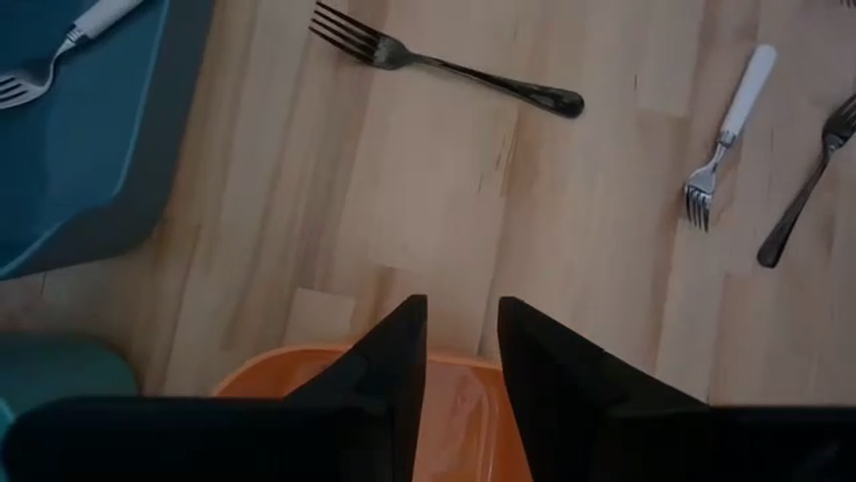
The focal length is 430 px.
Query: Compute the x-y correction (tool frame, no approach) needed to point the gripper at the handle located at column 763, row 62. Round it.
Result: right by 0.26m; up by 0.08m
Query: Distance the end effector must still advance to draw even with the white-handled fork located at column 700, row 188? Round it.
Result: roughly 0.24m
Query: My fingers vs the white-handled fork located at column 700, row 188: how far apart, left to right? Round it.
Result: right by 0.20m
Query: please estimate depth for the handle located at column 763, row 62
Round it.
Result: roughly 0.35m
